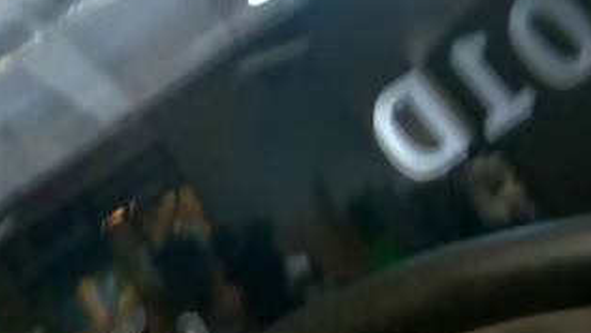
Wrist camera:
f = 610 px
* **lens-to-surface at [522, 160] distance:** 0.606 m
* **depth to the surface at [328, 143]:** 0.601 m
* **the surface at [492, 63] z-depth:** 0.615 m
